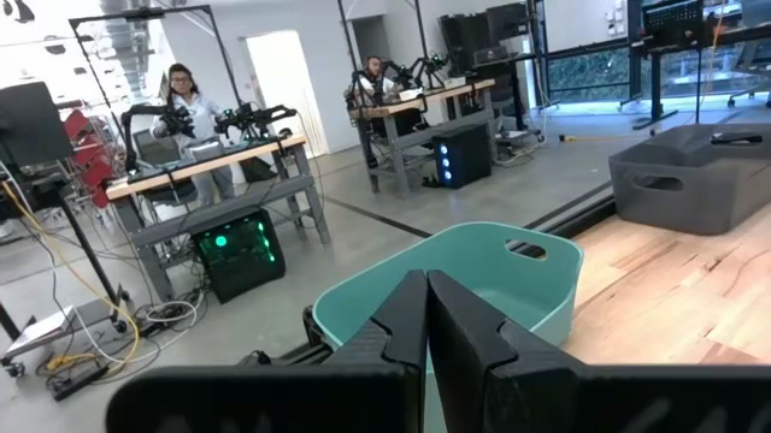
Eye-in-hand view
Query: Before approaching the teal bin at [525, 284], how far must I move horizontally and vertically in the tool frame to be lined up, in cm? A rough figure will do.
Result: 12 right and 13 down
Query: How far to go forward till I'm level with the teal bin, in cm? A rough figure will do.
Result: 24
